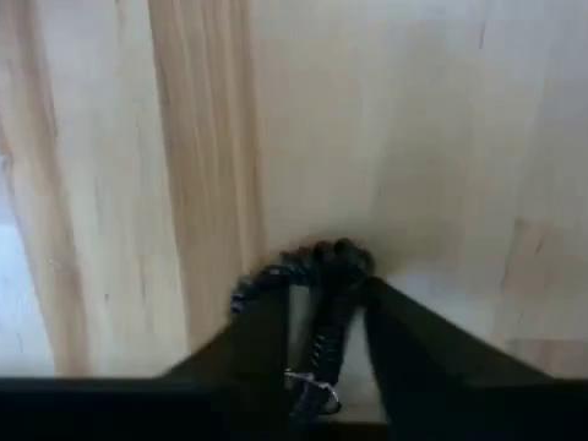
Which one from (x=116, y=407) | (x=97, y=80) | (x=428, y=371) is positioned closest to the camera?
(x=116, y=407)

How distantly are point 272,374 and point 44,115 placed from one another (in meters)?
0.080

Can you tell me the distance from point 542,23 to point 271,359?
8.6 centimetres

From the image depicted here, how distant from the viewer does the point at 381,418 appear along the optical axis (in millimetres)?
124

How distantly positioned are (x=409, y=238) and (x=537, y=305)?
0.136ft

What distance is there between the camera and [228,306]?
11.1 cm

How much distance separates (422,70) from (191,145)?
5.5 centimetres

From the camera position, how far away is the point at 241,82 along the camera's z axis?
8.9cm

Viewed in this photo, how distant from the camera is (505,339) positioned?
111 millimetres

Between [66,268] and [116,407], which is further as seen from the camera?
[66,268]

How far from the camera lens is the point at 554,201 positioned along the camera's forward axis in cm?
9.6

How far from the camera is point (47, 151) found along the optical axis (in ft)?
0.317

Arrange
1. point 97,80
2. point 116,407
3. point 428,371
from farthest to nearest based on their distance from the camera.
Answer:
1. point 97,80
2. point 428,371
3. point 116,407

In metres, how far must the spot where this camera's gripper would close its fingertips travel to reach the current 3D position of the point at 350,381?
0.030

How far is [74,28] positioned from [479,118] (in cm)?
9.2

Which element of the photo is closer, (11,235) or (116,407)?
(116,407)

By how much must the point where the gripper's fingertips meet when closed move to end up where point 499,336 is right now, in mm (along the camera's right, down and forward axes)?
(48, 13, 2)

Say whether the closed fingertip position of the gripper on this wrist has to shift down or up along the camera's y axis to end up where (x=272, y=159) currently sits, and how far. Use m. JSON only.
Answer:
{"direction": "up", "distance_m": 0.035}

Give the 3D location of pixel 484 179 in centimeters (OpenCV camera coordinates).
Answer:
(4.5, -1.0, 9.5)

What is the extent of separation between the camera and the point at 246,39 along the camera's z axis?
0.281 ft

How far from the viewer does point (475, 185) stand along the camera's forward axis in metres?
0.095

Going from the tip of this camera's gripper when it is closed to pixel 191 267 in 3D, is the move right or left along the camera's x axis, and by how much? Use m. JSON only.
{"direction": "left", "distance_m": 0.037}

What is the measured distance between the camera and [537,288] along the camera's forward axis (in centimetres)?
10.5

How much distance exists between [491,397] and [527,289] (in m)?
0.067

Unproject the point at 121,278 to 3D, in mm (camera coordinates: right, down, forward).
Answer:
(-48, 16, 109)

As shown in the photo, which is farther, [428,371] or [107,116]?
[107,116]

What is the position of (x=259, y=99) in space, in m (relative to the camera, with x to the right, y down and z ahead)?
(-0.008, -0.027, 0.090)
